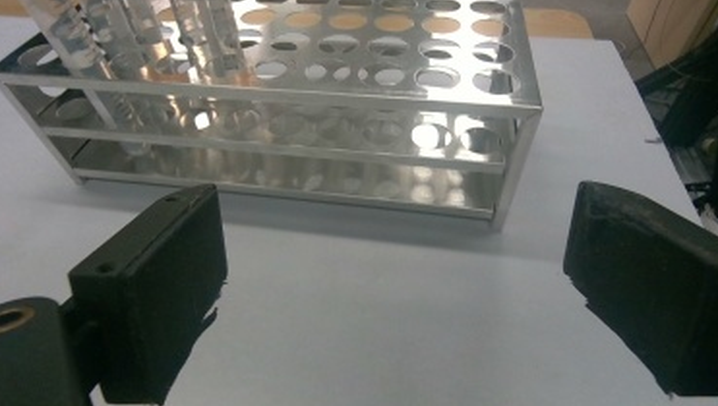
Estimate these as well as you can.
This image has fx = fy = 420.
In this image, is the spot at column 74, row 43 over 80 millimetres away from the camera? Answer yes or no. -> Yes.
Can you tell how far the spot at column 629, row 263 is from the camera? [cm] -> 7.7 centimetres.
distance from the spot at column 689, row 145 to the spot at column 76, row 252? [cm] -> 152.2 centimetres.
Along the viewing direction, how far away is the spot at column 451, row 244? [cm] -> 20.8 centimetres.
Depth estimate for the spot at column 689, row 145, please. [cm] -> 122.3 centimetres.
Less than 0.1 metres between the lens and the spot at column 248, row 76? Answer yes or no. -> No.
